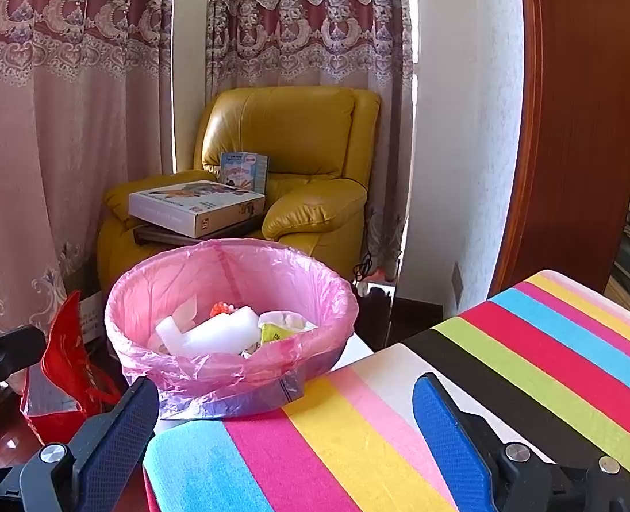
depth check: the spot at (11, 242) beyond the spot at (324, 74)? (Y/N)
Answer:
N
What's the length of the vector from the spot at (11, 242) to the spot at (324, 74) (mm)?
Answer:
1539mm
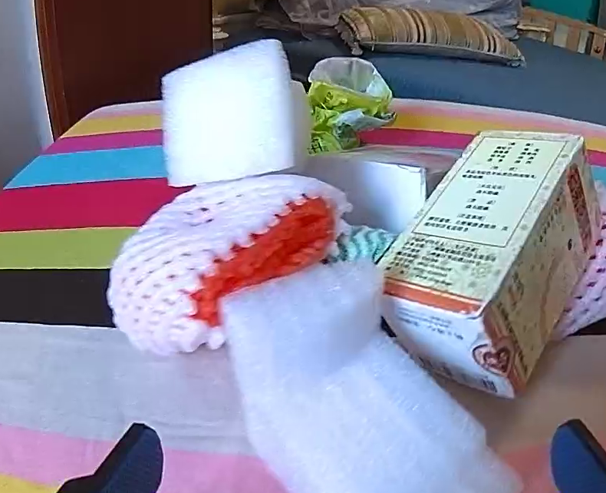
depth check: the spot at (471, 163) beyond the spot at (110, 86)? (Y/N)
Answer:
N
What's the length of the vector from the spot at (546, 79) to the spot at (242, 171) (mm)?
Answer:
1363mm
